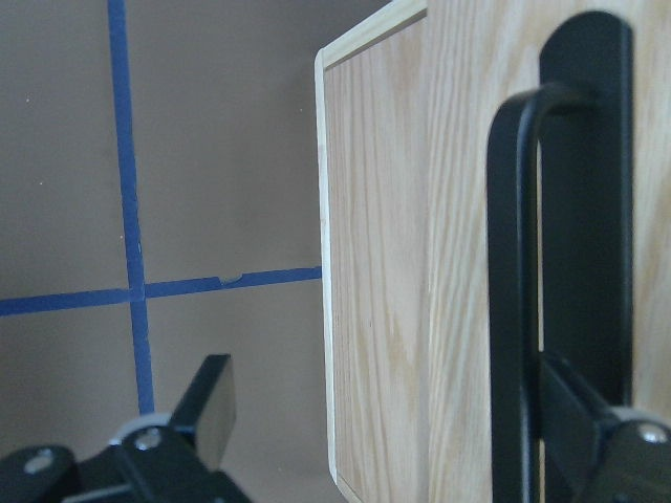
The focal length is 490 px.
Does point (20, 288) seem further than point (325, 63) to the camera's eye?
No

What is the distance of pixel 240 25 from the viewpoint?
0.338 m

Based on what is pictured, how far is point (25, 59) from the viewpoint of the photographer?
0.945 feet

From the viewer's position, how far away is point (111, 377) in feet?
1.077

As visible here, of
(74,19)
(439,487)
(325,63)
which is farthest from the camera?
(325,63)

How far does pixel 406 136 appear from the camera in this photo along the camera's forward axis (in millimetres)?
265

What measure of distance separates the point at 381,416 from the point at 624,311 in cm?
20.4

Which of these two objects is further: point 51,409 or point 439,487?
point 51,409

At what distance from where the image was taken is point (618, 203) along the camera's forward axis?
14.2cm

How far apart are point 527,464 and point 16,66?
33.2 centimetres

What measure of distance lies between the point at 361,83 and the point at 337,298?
0.151m

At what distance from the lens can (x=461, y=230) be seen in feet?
0.741

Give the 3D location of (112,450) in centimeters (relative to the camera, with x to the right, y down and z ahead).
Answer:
(-4.8, 4.1, 10.1)

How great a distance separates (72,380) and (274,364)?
5.36 inches

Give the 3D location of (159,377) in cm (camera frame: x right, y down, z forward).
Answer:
(-12.8, 8.9, 34.2)

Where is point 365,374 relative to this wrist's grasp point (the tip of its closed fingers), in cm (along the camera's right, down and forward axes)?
(0.3, 4.6, 17.2)

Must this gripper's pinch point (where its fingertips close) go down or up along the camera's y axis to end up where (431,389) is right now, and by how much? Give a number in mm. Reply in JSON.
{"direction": "down", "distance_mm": 35}

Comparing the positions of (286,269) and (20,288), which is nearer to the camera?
(20,288)

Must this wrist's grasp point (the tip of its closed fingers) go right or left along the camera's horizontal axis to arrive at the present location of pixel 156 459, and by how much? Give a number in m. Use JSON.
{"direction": "left", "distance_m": 0.048}

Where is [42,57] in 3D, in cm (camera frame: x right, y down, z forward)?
(-18.0, -11.5, 29.1)

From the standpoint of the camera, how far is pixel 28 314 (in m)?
0.303

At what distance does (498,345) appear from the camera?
142 mm

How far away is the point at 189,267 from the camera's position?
0.342m

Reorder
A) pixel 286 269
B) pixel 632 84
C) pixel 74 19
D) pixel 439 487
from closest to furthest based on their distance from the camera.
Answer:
1. pixel 632 84
2. pixel 439 487
3. pixel 74 19
4. pixel 286 269

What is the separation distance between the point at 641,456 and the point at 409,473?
0.218 meters

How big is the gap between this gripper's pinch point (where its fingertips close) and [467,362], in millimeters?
86

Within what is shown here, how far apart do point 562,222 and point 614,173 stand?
2.0cm
